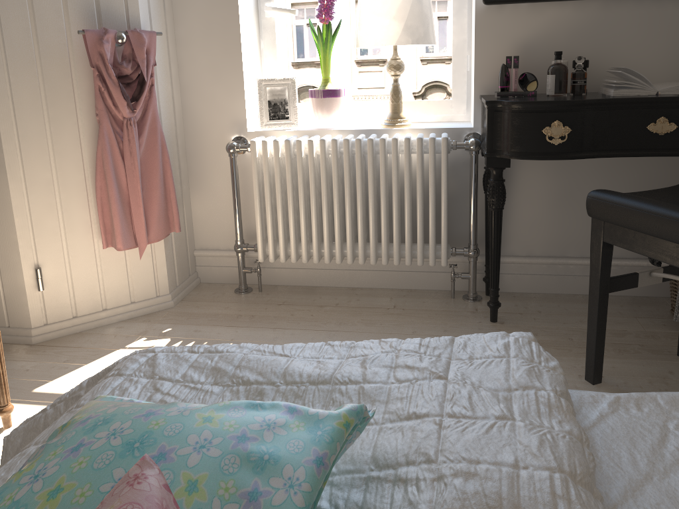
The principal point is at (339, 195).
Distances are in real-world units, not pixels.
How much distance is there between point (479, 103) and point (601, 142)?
0.55 meters

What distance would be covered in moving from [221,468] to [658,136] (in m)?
1.85

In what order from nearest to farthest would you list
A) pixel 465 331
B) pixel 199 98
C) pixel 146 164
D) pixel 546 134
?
pixel 546 134, pixel 465 331, pixel 146 164, pixel 199 98

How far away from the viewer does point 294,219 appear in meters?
2.40

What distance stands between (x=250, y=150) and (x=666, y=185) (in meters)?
1.65

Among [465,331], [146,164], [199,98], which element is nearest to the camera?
[465,331]

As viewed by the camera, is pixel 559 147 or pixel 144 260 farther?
pixel 144 260

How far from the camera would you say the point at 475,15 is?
7.40 ft

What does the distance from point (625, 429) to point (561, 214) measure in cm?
170

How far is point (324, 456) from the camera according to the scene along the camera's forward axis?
0.53 meters

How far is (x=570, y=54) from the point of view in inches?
87.7

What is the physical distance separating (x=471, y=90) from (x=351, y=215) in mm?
788

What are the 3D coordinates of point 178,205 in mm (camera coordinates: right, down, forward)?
(-693, 44, 2511)

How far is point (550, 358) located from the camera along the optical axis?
32.9 inches

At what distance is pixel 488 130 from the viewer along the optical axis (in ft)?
6.58

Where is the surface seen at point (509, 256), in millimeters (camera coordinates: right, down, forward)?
(707, 252, 2434)

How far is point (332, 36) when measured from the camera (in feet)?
8.23

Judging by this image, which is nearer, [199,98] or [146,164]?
[146,164]

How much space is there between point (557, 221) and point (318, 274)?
103cm

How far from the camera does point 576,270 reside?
94.4 inches

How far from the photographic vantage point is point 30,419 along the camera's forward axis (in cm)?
103

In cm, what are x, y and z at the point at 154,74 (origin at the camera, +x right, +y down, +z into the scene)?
(-71, -47, 225)

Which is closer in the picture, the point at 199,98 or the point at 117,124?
the point at 117,124
